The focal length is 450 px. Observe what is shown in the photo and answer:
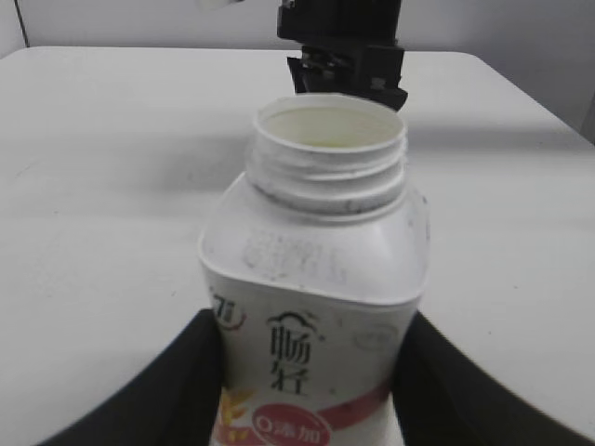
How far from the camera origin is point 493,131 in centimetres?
39.4

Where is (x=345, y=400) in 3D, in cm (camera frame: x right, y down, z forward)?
(1.0, 4.2, 10.2)

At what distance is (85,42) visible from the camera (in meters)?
0.546

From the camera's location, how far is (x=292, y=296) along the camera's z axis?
0.086 meters

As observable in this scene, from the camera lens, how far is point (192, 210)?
0.936 feet

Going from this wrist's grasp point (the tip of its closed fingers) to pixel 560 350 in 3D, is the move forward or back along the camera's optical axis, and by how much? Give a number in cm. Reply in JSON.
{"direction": "forward", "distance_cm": 9.0}

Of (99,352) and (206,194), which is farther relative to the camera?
(206,194)

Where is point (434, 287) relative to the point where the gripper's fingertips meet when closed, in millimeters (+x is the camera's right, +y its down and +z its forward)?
(66, 7, 112)

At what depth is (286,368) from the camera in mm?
97

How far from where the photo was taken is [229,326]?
9.7 centimetres

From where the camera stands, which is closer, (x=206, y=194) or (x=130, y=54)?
(x=206, y=194)

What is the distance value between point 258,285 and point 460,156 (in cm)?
30.0

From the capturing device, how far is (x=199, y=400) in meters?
0.094

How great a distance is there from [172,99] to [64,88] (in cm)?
9.4

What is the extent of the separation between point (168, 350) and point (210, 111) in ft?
1.095

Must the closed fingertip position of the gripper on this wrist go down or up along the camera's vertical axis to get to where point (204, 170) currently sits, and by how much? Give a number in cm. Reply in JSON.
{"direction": "up", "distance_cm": 6.1}

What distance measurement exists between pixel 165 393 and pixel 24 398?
0.440 feet

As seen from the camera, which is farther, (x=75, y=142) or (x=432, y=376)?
(x=75, y=142)

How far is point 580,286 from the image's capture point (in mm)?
246

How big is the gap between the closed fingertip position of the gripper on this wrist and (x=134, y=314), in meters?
0.127

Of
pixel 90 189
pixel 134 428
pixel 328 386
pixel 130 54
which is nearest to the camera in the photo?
pixel 134 428

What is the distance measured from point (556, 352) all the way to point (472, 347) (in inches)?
1.57

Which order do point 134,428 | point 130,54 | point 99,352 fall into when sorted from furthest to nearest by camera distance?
point 130,54 → point 99,352 → point 134,428

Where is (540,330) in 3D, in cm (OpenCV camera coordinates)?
(11.4, 5.7, 21.9)

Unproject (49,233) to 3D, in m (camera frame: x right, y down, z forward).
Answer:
(-0.140, 0.013, 0.257)

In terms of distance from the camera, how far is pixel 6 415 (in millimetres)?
172

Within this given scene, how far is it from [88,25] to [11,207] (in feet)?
1.136
